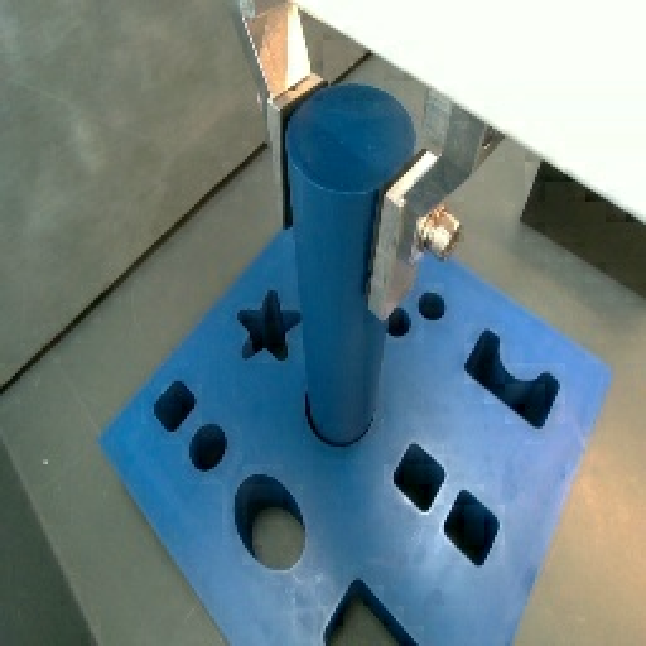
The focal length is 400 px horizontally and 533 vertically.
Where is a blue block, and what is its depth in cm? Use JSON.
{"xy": [442, 516], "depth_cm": 21.0}
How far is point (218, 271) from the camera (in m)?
0.36
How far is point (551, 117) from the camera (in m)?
0.07
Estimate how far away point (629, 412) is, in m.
0.28
